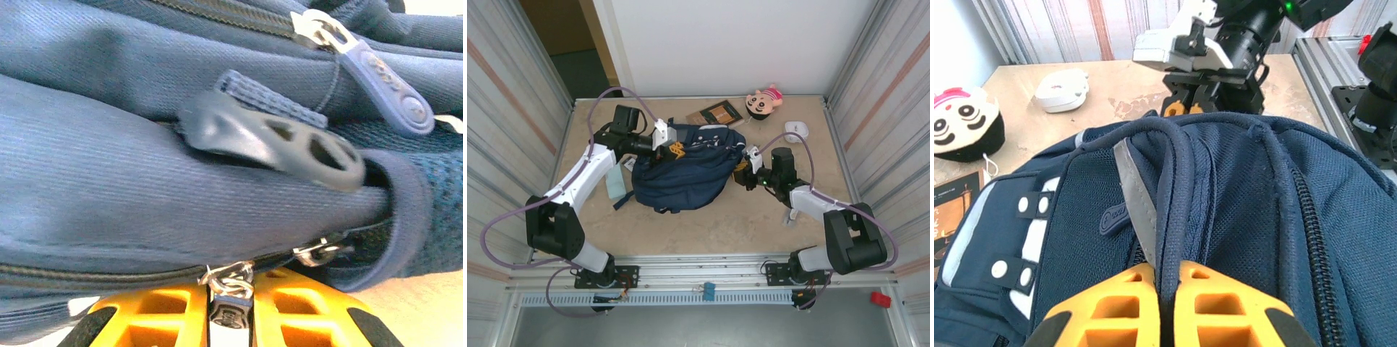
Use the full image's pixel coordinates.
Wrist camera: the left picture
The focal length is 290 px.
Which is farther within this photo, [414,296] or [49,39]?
[414,296]

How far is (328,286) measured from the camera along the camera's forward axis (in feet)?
0.240

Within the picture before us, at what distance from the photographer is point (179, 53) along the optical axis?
0.068 m

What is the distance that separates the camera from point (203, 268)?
0.067 metres

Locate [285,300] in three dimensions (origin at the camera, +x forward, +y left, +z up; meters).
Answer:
(0.072, -0.014, -0.033)

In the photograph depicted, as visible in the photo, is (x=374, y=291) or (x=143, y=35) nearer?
(x=143, y=35)

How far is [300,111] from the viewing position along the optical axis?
68 millimetres

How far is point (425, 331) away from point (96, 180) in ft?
0.662

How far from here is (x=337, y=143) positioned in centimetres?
6.4

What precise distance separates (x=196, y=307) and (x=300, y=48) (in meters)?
0.072

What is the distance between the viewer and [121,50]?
66 millimetres

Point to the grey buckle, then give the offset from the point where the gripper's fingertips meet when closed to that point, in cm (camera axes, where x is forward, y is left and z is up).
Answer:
(282,141), offset (-3.4, -1.0, 4.0)

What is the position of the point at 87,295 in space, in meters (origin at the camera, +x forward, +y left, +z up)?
(0.060, 0.030, -0.026)

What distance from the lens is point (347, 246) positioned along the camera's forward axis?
73 millimetres

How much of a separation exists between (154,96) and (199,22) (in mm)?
24

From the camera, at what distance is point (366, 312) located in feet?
0.201
